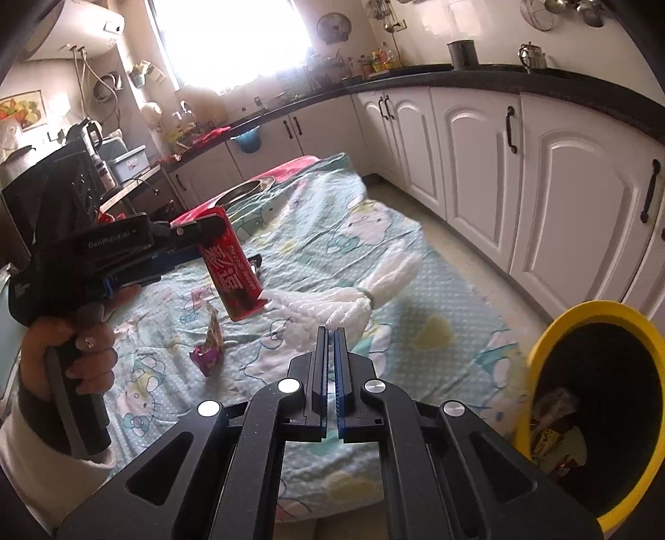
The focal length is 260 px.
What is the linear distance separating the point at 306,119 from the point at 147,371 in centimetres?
155.8

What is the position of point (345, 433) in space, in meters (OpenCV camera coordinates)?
(0.004, 0.049, 0.066)

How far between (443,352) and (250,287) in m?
0.160

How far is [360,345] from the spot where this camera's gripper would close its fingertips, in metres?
0.088

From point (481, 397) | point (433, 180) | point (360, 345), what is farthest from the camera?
point (433, 180)

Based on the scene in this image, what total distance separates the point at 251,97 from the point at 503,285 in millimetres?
2104

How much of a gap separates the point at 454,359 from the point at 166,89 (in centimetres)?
238.8

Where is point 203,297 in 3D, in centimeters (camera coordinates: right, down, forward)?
(-18.3, 3.5, 33.4)

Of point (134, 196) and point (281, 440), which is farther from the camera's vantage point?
point (134, 196)

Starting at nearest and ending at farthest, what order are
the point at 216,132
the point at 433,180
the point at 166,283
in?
the point at 166,283 → the point at 433,180 → the point at 216,132

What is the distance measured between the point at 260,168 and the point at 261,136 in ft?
0.702

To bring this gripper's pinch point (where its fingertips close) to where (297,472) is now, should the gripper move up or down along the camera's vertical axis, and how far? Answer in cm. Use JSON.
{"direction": "down", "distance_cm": 10.5}

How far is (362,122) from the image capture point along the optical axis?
1.406 m

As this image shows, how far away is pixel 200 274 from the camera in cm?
38.7

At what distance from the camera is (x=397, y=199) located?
1.471 m

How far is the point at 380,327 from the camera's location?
21.7 centimetres

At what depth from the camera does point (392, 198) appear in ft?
4.928

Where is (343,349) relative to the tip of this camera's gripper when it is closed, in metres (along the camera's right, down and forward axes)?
(0.004, -0.004, -0.025)

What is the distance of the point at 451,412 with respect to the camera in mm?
64

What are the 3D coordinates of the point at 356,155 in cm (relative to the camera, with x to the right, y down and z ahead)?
(17.3, -78.4, 158.2)

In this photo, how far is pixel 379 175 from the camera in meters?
1.662

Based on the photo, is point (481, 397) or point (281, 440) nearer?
point (281, 440)

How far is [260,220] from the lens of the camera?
44.0 centimetres

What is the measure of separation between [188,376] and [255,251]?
0.695 feet

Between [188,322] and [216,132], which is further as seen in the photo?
[216,132]

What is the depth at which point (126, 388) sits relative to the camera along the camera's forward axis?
0.766 feet

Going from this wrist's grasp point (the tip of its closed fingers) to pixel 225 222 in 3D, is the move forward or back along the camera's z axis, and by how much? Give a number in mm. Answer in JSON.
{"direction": "forward", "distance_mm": 56}
